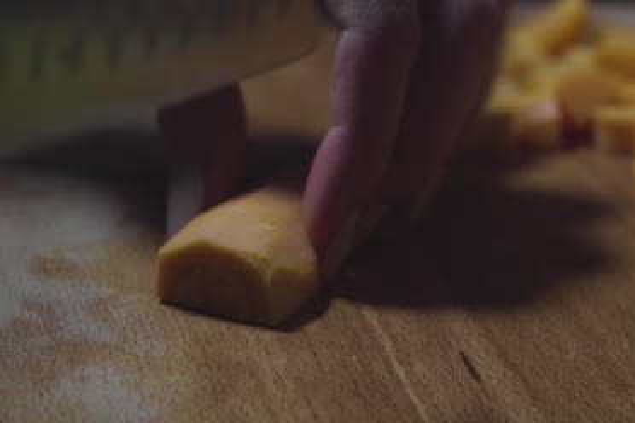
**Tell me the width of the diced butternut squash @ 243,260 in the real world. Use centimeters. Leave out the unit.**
3.2

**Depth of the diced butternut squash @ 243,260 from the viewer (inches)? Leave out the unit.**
13.5

